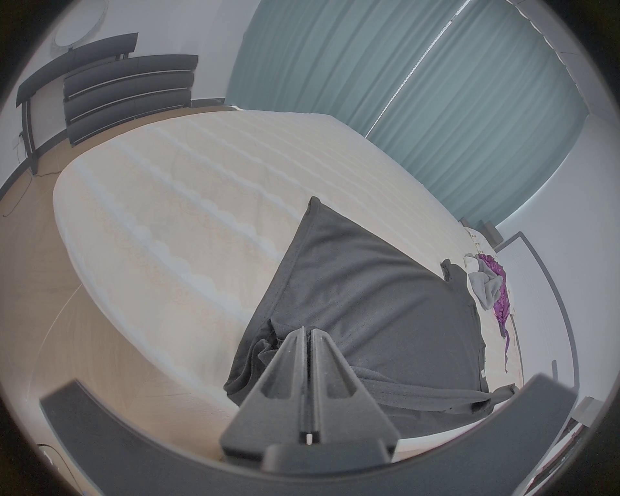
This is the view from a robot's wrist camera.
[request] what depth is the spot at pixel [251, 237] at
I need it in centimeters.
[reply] 18.6
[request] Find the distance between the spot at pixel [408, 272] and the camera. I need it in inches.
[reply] 11.1
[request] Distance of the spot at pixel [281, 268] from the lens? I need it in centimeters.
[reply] 18.0
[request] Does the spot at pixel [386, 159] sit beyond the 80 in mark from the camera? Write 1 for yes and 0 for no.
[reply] 0
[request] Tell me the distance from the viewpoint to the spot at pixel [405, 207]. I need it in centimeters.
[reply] 51.3
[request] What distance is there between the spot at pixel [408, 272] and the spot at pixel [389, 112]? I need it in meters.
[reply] 1.557
